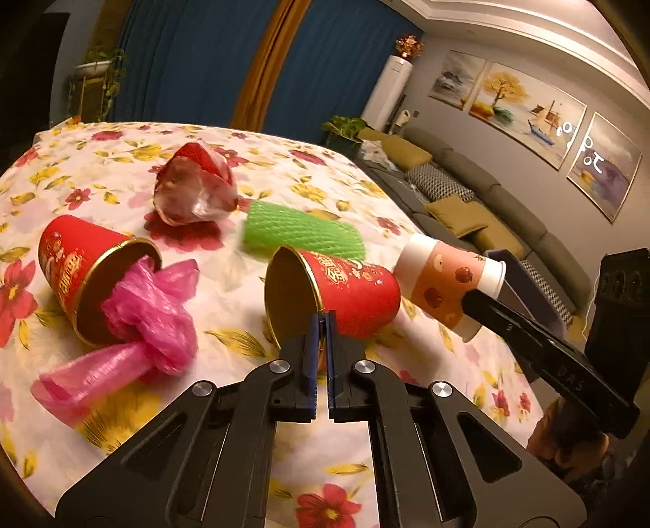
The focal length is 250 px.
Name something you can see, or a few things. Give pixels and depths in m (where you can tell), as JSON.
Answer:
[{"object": "pink plastic bag", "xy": [138, 324], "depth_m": 0.090}, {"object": "sofa", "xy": [488, 203], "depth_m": 1.799}, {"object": "crumpled red wrapper", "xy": [195, 191], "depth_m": 0.184}, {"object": "red paper cup", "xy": [345, 290], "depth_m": 0.136}, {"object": "green foam net", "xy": [300, 236]}]

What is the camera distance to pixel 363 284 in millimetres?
149

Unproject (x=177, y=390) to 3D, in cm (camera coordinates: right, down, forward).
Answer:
(-8.3, 7.5, 10.9)

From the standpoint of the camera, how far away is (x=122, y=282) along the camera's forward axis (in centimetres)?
8.7

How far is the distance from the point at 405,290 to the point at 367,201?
0.890ft

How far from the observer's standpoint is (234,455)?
4.1 cm

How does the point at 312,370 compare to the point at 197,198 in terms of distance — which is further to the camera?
the point at 197,198

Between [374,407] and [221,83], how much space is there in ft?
9.972

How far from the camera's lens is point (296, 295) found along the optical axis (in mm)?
159

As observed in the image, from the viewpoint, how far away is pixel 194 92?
2000 millimetres

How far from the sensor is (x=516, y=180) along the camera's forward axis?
5.535ft

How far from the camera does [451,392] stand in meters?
0.064

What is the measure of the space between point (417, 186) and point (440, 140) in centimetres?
80.8

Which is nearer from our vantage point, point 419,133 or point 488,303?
point 488,303

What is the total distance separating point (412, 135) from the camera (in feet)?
8.394

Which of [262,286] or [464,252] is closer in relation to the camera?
[464,252]

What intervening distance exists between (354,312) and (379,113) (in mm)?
3306

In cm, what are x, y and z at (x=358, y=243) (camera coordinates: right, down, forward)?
(3.7, -1.6, 25.5)
